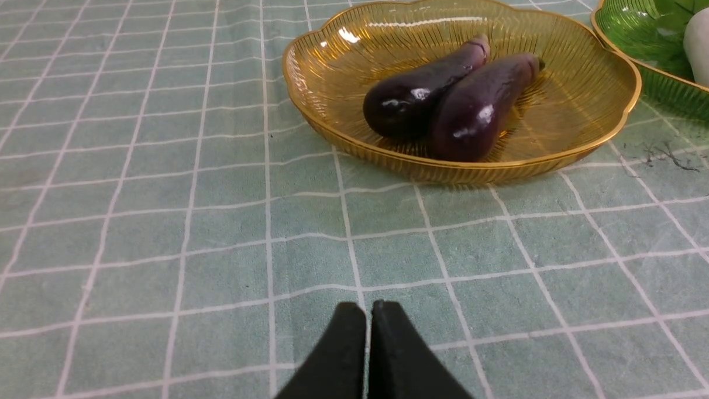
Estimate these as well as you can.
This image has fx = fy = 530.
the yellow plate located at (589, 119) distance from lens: 383 mm
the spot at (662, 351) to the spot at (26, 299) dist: 316 mm
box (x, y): not found
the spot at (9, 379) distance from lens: 241 mm
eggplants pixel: (416, 95)
